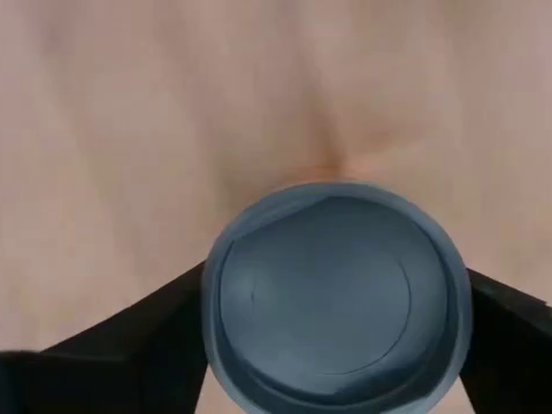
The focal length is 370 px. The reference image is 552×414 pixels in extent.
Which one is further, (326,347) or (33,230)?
(33,230)

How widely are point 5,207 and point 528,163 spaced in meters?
0.199

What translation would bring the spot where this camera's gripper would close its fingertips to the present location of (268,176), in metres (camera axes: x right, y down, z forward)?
(-0.018, -0.030, 0.029)

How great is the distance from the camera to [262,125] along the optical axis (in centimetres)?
13.4

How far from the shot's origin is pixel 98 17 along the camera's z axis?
134 mm

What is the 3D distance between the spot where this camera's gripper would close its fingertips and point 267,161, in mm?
49

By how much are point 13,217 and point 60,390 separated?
13.8 centimetres

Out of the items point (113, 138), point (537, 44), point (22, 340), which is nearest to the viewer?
point (537, 44)

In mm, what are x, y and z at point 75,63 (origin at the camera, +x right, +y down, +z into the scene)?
(-73, -52, 138)

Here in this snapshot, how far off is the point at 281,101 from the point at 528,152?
8.8cm

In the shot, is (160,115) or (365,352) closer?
(365,352)

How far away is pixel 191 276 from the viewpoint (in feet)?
0.304

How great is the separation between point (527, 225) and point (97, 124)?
0.163 m

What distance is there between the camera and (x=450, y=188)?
131mm

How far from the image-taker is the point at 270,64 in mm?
130

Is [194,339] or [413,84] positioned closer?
[194,339]

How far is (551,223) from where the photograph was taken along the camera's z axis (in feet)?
0.425

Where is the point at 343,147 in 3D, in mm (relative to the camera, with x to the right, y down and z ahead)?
(24, -21, 133)

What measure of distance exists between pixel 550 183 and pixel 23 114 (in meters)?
0.195

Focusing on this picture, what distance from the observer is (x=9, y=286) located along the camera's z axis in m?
0.161

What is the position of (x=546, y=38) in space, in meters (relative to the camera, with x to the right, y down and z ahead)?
(0.089, -0.056, 0.118)

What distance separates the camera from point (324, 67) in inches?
5.04

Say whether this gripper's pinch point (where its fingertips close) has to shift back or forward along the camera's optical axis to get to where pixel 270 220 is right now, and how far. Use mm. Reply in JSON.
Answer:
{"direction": "back", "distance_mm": 21}

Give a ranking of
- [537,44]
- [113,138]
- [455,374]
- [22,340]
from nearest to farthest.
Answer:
[455,374]
[537,44]
[113,138]
[22,340]

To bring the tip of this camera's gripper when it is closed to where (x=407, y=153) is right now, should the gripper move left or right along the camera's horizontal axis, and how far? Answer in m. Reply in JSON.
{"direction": "right", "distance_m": 0.031}

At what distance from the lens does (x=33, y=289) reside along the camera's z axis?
16.0cm

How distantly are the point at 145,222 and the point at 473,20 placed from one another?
0.450 feet
